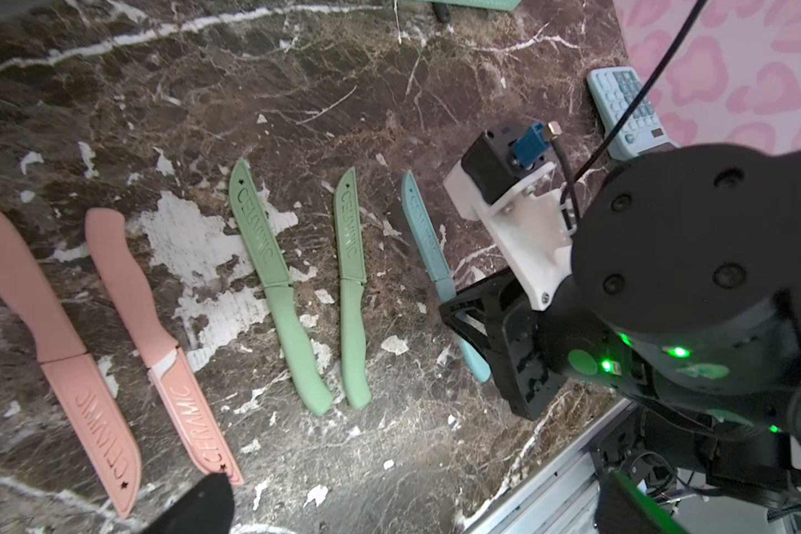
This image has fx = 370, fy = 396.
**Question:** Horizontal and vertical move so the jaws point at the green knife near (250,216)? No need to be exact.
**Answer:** 109 millimeters left, 11 millimeters up

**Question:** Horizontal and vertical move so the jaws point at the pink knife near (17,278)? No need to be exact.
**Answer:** 201 millimeters left, 4 millimeters up

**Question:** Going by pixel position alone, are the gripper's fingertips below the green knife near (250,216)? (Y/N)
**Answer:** Y

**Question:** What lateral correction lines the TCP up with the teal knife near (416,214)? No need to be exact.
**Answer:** 3 millimeters right

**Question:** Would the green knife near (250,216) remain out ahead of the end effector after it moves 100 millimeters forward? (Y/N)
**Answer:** Y

